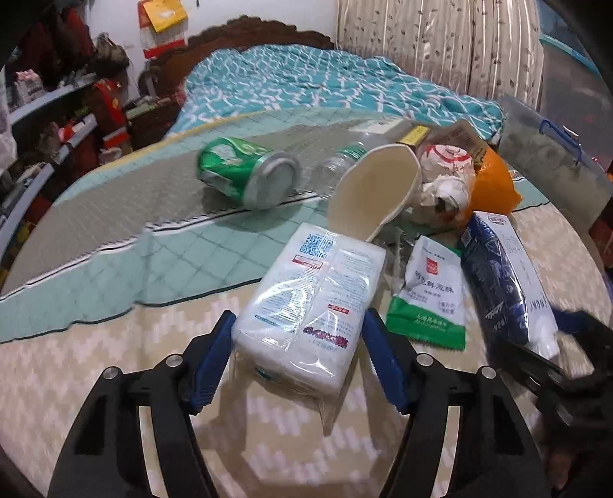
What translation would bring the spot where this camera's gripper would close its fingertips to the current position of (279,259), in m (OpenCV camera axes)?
(-0.012, -0.033, 0.003)

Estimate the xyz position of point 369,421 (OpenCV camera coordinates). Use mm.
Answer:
(39, 93, 106)

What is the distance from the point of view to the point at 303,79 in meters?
0.943

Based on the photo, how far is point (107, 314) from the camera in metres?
0.143

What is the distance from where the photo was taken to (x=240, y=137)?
1.242 ft

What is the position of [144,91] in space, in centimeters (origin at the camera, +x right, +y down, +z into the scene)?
(-129.9, -138.1, 126.0)

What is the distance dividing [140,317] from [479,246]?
274mm

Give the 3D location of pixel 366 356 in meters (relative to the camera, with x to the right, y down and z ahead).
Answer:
(0.041, 0.061, 0.132)

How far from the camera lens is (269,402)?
0.115 meters

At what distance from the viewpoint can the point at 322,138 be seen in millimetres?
350

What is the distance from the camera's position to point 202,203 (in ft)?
0.757

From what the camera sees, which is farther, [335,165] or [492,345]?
[335,165]

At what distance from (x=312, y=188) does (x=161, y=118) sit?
1.703m

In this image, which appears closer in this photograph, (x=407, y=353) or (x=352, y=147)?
(x=407, y=353)

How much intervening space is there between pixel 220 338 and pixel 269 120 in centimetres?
44.5

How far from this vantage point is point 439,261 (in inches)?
6.79

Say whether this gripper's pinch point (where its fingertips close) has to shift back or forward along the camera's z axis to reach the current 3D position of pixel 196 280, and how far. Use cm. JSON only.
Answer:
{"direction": "forward", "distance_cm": 3.7}

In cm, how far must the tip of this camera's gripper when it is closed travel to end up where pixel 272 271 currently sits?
3.1

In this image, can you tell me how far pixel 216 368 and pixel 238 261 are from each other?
108mm

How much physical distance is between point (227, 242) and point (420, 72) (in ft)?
5.885

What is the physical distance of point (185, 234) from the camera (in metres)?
0.200

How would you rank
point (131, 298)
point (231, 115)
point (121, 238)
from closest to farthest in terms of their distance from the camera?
point (131, 298)
point (121, 238)
point (231, 115)

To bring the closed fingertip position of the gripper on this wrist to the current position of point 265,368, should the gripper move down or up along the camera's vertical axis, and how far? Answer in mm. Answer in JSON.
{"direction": "down", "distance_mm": 19}

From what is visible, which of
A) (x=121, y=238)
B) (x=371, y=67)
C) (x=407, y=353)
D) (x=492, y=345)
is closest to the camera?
(x=407, y=353)

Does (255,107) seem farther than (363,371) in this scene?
Yes

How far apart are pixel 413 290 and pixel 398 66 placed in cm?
187.2

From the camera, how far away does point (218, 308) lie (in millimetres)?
154
